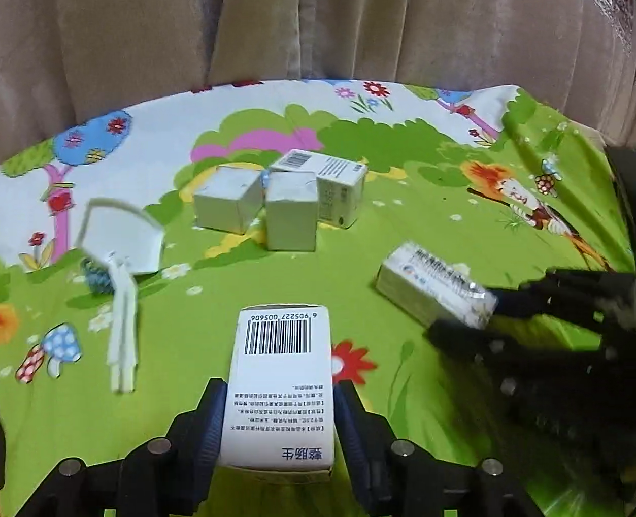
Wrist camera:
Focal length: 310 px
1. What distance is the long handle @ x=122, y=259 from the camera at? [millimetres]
From where the picture was taken, the long handle @ x=122, y=259 is about 173 millimetres away.
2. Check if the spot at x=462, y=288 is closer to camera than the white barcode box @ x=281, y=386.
nope
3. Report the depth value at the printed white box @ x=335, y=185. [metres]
Measured from the camera, the printed white box @ x=335, y=185 is 0.223 metres away.
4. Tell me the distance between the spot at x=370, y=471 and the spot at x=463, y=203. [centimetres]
The vector from the spot at x=370, y=471 to the spot at x=463, y=203 has a length of 28.9 centimetres.
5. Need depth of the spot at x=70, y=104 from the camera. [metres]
Looking through the camera, the spot at x=70, y=104 is about 0.256 metres away.
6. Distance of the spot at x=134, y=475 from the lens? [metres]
The spot at x=134, y=475 is at a depth of 0.050 metres.
